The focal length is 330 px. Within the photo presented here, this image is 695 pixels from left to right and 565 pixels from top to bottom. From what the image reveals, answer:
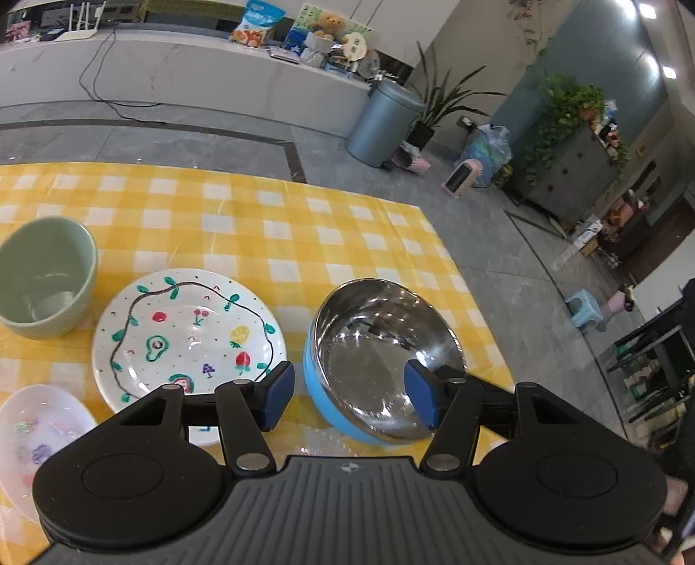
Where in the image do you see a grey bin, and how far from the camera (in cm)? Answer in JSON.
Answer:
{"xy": [382, 126], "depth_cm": 138.9}

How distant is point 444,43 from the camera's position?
1.45 m

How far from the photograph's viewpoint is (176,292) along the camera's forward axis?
24.2cm

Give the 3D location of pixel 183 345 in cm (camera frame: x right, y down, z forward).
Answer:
(-12.4, 4.2, 22.0)

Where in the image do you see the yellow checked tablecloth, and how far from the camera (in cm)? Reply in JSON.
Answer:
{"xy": [269, 217], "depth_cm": 35.7}

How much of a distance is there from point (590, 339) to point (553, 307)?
43.2 cm

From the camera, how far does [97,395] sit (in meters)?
0.17

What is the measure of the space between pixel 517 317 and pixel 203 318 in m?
1.38

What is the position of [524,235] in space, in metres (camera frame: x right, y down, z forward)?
(1.253, -0.384, 2.035)

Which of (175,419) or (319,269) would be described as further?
(319,269)

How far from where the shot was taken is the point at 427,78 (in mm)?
1546

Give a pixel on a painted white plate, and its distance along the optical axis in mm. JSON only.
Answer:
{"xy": [187, 335], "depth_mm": 226}

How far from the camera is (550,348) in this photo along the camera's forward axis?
4.254ft

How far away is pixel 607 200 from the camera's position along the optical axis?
290.0cm

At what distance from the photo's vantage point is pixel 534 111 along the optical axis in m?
1.92

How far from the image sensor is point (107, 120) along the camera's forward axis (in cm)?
91.8

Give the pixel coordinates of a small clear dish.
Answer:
(39, 435)

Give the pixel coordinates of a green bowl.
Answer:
[44, 283]

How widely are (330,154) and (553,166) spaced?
1.84m

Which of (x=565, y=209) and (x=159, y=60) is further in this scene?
(x=565, y=209)

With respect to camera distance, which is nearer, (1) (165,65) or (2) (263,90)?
(1) (165,65)

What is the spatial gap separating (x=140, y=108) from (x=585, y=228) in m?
3.78
